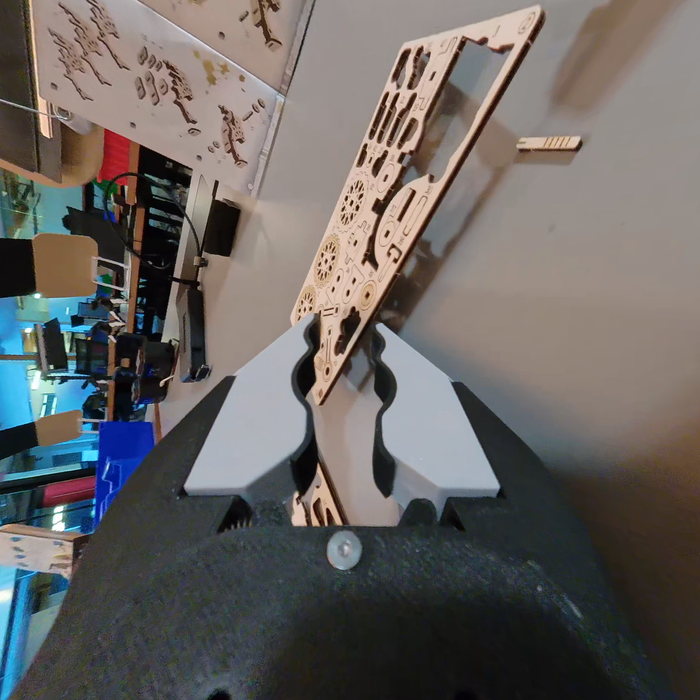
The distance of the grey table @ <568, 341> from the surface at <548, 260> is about 1.1 in.
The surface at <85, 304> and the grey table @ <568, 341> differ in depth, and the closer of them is the grey table @ <568, 341>.
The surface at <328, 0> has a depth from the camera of 8.0 in.
